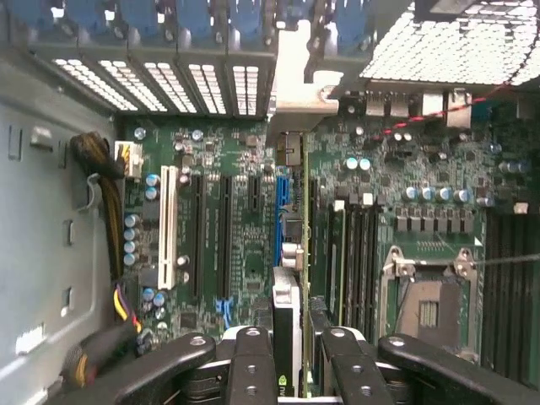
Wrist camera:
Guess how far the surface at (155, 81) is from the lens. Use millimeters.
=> 172 millimeters
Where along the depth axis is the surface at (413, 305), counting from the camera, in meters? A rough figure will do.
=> 0.25 meters
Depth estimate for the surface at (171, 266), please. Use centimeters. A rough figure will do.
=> 23 centimeters
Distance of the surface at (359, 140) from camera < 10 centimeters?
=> no
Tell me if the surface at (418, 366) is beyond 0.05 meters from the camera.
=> yes
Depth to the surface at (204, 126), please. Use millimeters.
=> 245 millimeters
